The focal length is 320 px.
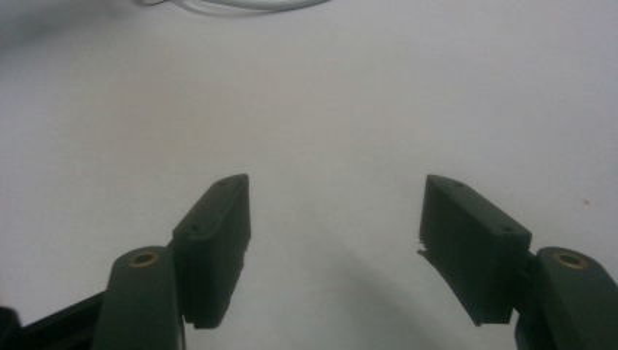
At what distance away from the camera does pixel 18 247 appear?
0.168 meters

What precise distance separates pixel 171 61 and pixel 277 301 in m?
0.214

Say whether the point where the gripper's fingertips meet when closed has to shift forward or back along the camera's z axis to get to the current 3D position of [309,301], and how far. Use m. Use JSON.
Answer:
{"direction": "forward", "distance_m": 0.027}

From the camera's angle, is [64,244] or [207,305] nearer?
[207,305]

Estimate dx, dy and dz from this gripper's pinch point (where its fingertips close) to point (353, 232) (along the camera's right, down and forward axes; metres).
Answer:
(0.013, 0.022, 0.045)

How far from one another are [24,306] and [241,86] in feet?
0.570

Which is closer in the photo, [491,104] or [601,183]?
[601,183]

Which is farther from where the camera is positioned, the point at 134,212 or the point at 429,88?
the point at 429,88

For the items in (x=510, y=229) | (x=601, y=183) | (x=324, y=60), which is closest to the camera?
(x=510, y=229)

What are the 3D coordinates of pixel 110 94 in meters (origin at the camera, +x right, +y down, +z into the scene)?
(-0.152, -0.062, 0.241)

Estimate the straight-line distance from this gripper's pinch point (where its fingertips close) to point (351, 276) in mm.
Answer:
52

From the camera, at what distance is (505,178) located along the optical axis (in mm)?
169

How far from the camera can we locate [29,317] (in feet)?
0.476

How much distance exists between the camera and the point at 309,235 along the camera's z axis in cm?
15.8

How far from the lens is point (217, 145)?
0.200 m

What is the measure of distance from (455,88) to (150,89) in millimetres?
221

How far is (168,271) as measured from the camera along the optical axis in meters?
0.061

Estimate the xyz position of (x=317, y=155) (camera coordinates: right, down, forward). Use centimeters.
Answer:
(0.5, -1.1, 18.9)

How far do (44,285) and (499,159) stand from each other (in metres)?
0.245

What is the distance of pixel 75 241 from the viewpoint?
16.7 cm

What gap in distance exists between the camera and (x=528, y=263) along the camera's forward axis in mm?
68

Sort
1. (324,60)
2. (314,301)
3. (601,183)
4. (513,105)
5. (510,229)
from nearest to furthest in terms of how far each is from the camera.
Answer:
(510,229)
(314,301)
(601,183)
(513,105)
(324,60)

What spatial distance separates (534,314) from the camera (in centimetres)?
6.2

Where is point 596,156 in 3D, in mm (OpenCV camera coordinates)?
(158, -10, 173)

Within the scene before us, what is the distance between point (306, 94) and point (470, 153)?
112mm

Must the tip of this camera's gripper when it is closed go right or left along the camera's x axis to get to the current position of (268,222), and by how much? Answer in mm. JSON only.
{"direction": "left", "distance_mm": 29}

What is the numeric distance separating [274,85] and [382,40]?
0.321ft
